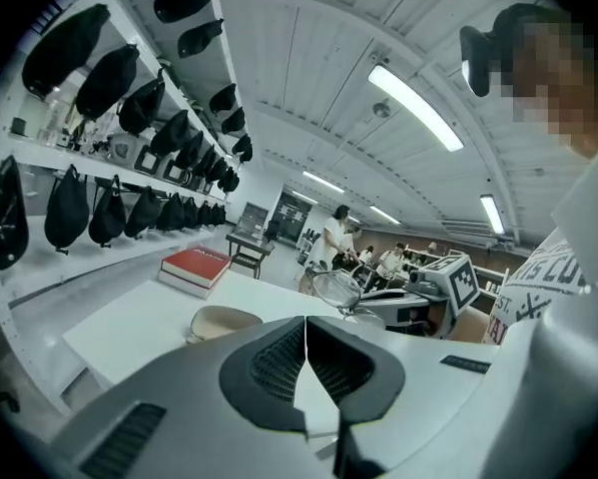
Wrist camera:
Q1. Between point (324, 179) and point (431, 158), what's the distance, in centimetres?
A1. 240.0cm

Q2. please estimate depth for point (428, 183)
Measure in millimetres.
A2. 2289mm

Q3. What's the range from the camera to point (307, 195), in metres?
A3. 4.458m

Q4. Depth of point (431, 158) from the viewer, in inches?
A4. 67.1in

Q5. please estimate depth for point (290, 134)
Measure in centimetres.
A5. 287.3cm

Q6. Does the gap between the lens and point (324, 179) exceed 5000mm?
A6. no

